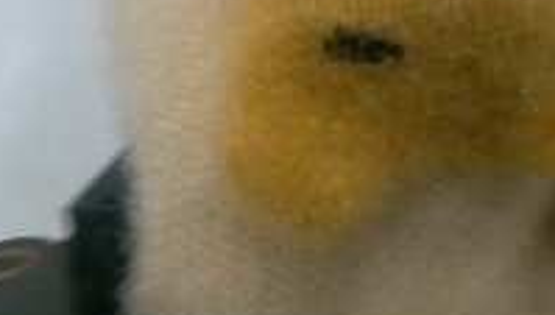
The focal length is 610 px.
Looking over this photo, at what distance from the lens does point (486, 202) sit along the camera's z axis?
0.068m

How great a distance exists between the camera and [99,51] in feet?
0.392

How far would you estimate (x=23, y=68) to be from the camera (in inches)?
4.77

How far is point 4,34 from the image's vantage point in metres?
0.123

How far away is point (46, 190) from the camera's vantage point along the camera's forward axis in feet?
0.376

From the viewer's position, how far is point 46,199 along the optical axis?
114mm
